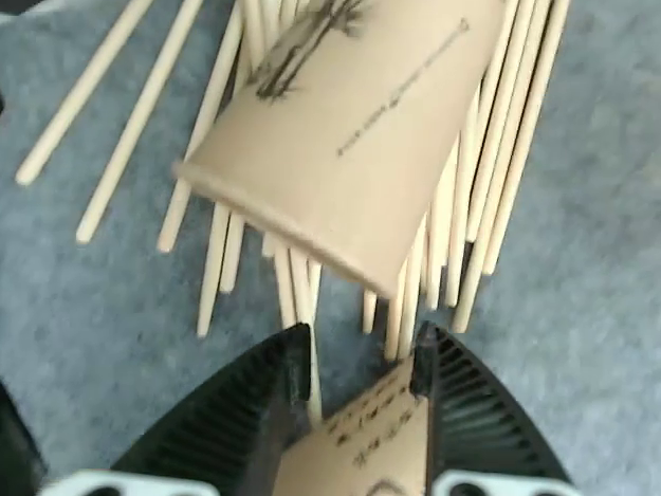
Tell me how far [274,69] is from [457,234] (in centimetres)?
10.0

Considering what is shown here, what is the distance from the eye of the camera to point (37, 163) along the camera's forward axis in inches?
6.81

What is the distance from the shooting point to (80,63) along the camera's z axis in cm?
17.3

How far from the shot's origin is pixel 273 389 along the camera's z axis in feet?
0.340

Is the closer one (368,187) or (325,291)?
(368,187)

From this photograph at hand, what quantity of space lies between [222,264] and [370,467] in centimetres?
9.0

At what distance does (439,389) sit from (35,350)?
158mm

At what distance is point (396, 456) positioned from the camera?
5.82 inches

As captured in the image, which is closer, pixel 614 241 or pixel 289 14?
pixel 289 14

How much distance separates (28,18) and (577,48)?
20.7 cm

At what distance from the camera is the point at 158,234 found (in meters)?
0.183

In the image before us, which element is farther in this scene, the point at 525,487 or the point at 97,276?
the point at 97,276

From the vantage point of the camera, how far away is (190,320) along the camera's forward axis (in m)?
0.189

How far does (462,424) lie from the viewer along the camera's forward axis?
0.296ft

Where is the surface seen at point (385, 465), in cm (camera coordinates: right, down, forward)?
(1.7, 6.7, 14.7)

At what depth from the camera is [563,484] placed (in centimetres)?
7.4

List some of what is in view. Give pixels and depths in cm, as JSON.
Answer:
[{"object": "cup", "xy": [351, 122], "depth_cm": 11.3}]

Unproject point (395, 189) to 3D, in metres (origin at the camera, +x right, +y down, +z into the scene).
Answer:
(0.016, -0.015, 0.119)
